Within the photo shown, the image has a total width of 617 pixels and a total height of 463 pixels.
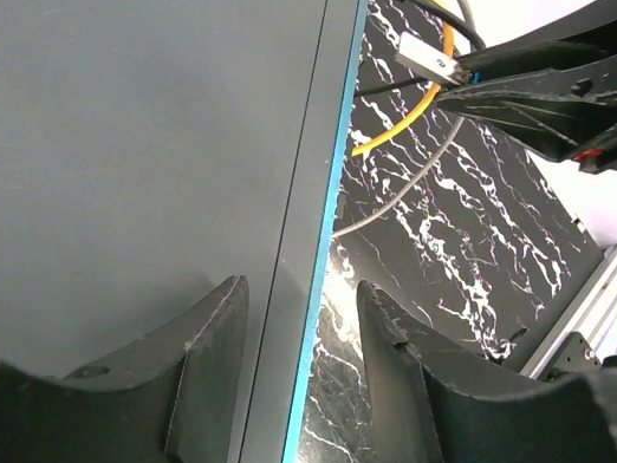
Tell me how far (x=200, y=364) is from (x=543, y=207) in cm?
74.3

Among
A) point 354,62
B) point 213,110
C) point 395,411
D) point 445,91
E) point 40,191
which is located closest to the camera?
point 395,411

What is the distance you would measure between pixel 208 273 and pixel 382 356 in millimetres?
81

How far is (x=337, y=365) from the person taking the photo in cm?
51.9

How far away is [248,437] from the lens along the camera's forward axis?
161mm

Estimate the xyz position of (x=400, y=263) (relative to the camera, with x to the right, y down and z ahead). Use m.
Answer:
(0.116, 0.041, 0.584)

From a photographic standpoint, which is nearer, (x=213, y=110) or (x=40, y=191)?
(x=40, y=191)

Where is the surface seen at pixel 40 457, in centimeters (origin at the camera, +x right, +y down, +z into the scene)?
(-2.4, 2.0, 4.1)

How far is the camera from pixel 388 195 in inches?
23.66

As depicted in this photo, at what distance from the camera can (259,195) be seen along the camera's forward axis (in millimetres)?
177

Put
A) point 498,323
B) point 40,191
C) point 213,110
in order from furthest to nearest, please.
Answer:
point 498,323 → point 213,110 → point 40,191

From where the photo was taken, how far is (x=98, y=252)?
15.1cm

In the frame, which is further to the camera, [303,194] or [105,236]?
[303,194]

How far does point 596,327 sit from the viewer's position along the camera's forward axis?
0.70m

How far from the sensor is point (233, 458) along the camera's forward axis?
15.8 cm

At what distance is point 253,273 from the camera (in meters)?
0.17

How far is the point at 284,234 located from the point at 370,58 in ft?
1.74

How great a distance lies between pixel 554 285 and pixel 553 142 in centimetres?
50.5

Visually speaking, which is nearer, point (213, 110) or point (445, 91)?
point (213, 110)

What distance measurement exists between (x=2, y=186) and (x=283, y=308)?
0.10 meters

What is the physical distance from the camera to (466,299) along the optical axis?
2.012ft

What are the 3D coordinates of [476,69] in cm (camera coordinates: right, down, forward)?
(9.4, -9.1, 25.5)

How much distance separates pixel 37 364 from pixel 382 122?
1.810 ft
